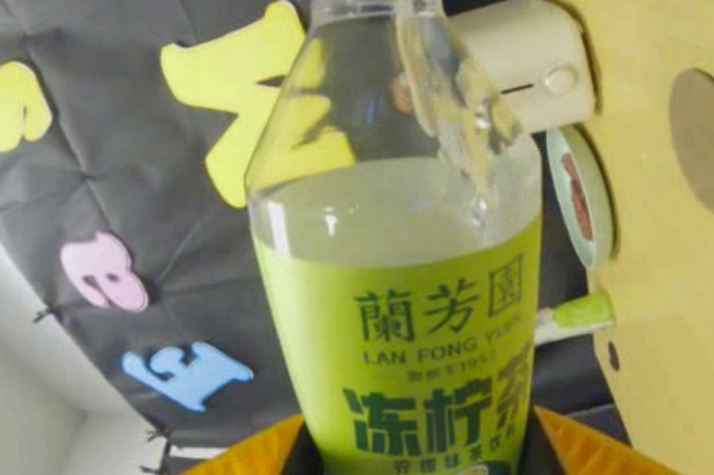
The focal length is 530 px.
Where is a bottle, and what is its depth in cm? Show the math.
Location: (397, 153)
Edges: (252, 227), (539, 227)
Span in pixels = 539 - 252 = 287 px
Actual span: about 5.1 cm
Depth = focal length * actual span / span in pixels = 530 * 5.1 / 287 = 9.4 cm
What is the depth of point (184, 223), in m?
0.968
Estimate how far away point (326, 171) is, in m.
0.086
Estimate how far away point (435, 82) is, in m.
0.090
